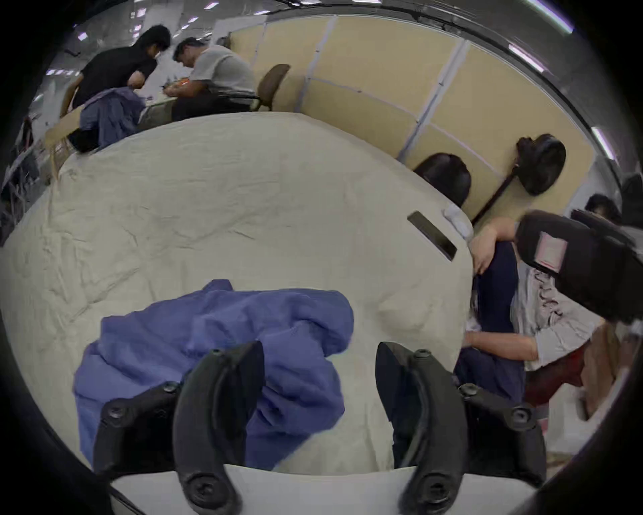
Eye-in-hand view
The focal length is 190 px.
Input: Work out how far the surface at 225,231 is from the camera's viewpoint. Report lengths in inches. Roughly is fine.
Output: The surface at 225,231 sits about 10 inches away.
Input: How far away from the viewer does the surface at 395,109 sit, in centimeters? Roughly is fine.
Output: Close to 86 centimeters.
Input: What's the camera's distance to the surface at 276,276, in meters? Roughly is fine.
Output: The depth is 0.25 meters.
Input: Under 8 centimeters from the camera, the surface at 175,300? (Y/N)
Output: N
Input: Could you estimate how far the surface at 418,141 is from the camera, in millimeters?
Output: 878 millimeters, roughly.
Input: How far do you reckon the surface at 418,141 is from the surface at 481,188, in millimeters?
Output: 449 millimeters or so.
